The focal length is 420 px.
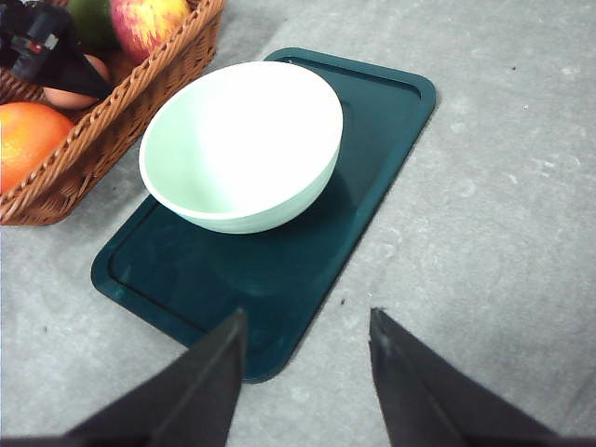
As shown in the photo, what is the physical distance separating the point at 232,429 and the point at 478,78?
1.026 feet

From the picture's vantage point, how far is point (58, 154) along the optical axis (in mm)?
288

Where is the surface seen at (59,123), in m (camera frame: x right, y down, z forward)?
(-0.187, -0.075, 0.320)

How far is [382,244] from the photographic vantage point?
0.280m

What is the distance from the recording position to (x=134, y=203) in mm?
336

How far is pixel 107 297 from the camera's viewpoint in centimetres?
29.4

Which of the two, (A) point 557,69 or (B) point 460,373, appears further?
(A) point 557,69

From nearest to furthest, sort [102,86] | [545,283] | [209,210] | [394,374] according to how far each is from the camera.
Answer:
[394,374] → [545,283] → [209,210] → [102,86]

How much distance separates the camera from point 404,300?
0.258 meters

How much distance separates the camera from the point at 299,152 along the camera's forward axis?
12.21 inches

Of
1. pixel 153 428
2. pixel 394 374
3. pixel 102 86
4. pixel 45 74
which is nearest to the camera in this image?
pixel 153 428

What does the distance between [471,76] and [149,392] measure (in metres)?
0.347

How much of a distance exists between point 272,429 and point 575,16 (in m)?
0.405

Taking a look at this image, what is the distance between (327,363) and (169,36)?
0.276m

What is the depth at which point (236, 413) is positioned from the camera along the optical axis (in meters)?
0.241

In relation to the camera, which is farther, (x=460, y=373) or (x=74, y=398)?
(x=74, y=398)

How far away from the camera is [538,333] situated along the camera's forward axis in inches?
9.28

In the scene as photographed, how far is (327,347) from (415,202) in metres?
0.117

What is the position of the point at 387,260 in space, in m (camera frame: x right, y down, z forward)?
(0.053, 0.025, 0.274)

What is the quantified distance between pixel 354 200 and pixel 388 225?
3.0 cm

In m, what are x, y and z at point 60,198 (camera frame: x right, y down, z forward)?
(-0.187, -0.018, 0.323)

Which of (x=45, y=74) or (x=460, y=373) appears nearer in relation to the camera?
(x=460, y=373)

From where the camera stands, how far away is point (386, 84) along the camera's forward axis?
1.153 ft
